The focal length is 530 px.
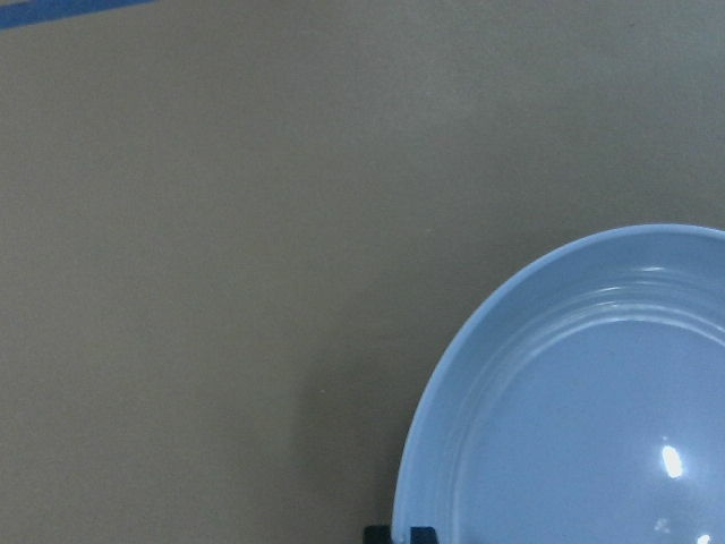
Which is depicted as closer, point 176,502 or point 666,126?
point 176,502

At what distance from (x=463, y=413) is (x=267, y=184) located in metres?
0.106

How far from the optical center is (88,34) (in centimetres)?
19.4

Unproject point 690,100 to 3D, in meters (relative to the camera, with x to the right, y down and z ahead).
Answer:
(0.142, -0.076, 0.228)

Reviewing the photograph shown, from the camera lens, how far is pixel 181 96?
0.637 feet

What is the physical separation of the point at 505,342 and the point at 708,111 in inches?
5.72

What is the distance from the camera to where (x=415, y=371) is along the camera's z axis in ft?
0.606

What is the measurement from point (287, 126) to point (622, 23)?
157 millimetres

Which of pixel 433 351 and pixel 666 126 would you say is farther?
pixel 666 126

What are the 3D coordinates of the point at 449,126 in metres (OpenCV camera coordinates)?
(0.034, -0.059, 0.208)

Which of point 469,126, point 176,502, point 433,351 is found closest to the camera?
point 176,502

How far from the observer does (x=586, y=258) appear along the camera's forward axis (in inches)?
7.07

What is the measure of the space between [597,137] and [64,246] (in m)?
0.206

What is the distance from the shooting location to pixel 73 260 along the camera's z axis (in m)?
0.176

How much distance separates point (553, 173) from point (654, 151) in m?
0.048

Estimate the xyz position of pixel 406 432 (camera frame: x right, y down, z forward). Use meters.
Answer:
(0.015, 0.054, 0.180)

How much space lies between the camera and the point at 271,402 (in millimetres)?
175

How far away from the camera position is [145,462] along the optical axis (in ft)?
0.544

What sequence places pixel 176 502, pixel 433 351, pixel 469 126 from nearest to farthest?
pixel 176 502
pixel 433 351
pixel 469 126

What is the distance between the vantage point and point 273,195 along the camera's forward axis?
191mm

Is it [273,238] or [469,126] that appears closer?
[273,238]

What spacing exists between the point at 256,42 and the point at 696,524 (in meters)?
0.235

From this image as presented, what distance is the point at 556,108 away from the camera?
21.7 cm
